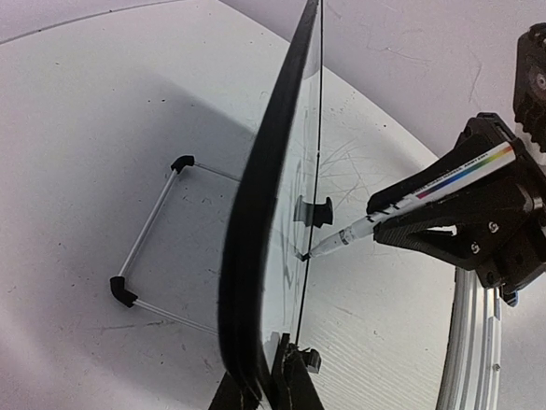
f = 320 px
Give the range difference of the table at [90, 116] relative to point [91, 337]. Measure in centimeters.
My estimate is 10.9 cm.
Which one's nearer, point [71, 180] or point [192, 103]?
That would be point [71, 180].
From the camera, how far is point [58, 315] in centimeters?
I'd estimate 18.5 cm.
